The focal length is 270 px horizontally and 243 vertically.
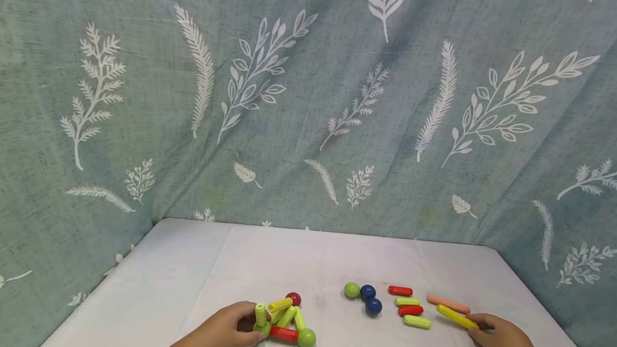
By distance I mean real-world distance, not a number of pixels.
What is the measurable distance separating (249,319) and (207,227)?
36.2 cm

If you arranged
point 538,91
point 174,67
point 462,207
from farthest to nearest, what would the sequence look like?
point 462,207 > point 538,91 > point 174,67

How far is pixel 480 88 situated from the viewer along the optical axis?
2.067 feet

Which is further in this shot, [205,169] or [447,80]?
[205,169]

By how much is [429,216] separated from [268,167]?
49.2 centimetres

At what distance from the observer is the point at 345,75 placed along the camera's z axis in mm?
619

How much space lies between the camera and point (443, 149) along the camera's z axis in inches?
27.46

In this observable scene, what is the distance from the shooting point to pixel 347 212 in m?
0.780

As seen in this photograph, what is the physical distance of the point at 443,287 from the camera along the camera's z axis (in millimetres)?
643

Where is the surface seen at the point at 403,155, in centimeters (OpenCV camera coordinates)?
(25.1, -5.4, 70.5)

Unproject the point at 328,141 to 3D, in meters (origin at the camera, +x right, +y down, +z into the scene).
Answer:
(0.053, -0.095, 0.705)

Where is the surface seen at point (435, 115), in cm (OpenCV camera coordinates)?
(31.5, -15.9, 66.1)

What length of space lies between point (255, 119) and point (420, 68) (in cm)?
42.0

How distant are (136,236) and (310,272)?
463 mm

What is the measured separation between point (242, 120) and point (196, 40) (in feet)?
0.703

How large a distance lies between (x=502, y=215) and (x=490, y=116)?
0.995 ft

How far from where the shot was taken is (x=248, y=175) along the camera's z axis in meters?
0.751

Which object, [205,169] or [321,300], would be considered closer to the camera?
[321,300]

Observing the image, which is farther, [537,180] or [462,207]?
[462,207]

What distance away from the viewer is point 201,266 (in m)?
0.654

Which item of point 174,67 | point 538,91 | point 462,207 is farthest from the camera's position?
point 462,207

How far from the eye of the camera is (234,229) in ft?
2.610

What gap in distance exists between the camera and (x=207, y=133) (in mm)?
684
